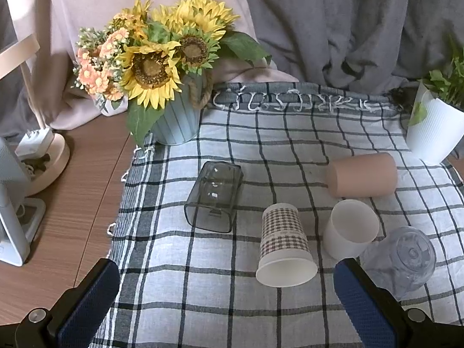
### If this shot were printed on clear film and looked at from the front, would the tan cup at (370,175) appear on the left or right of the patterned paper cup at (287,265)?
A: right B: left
A

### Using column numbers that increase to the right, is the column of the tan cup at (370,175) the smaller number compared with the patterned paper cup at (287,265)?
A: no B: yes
A

